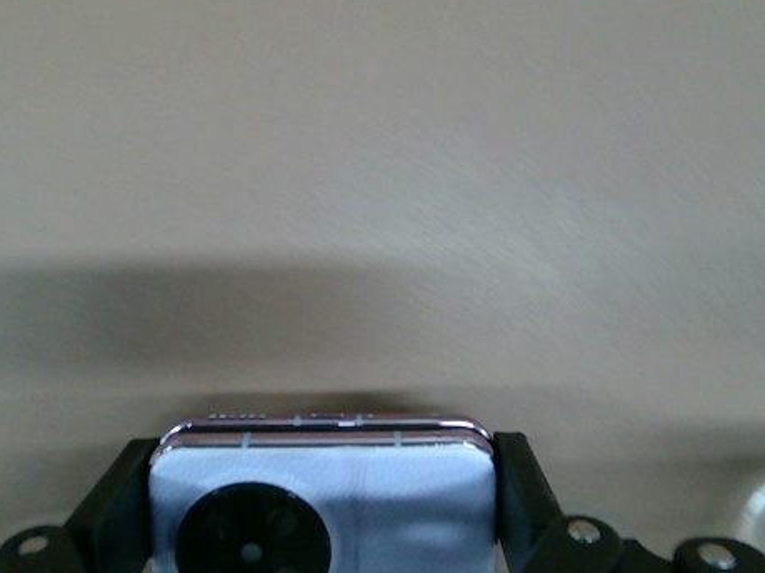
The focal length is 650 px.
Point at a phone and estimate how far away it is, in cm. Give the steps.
Location: (320, 523)
Endpoints: (152, 515), (495, 515)
Span in the image = 495 - 152 = 343 px
Physical span ≈ 7.4 cm
Distance = focal length · physical span / span in the image = 650 · 7.4 / 343 = 14.0 cm
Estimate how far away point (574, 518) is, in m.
0.113
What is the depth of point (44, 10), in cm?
19.5
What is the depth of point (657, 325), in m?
0.195
